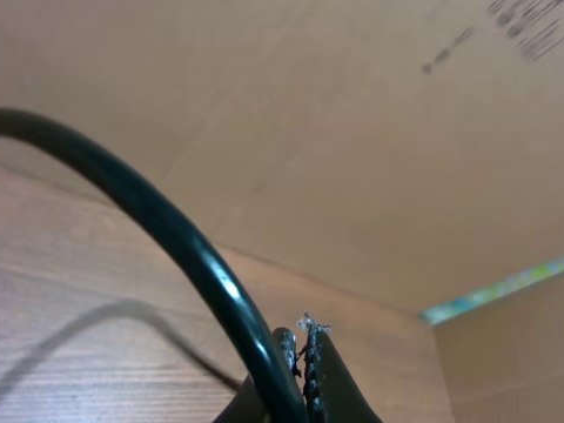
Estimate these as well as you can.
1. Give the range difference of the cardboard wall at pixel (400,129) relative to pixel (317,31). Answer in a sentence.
The difference in camera distance, the cardboard wall at pixel (400,129) minus pixel (317,31), is 11.9 cm.
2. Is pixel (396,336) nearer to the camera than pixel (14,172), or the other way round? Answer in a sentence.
Measured from the camera, the closer of pixel (14,172) and pixel (396,336) is pixel (14,172).
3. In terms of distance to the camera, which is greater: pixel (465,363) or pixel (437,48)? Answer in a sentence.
Between pixel (465,363) and pixel (437,48), the greater distance from the camera belongs to pixel (465,363).
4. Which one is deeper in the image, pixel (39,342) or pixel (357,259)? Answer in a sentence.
As for pixel (357,259) and pixel (39,342), the farther away is pixel (357,259).
